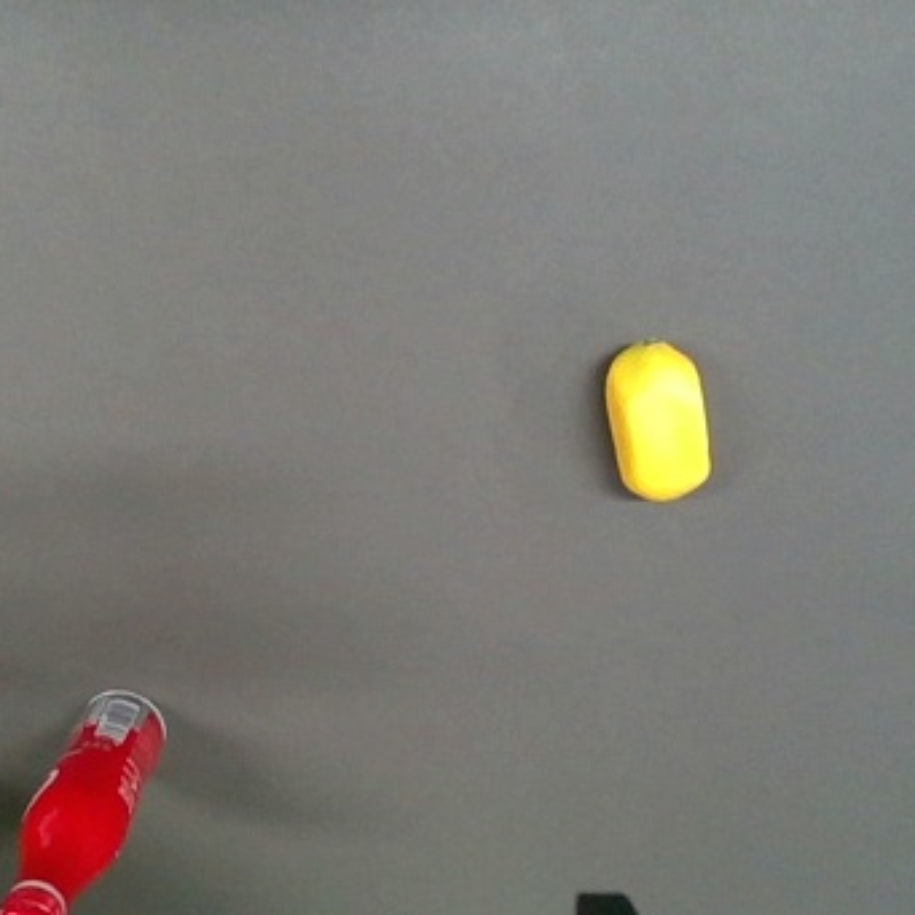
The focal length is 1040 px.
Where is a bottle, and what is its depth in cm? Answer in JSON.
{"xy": [76, 819], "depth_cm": 51.3}
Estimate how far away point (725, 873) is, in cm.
64.9
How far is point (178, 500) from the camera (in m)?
0.578
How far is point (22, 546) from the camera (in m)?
0.593
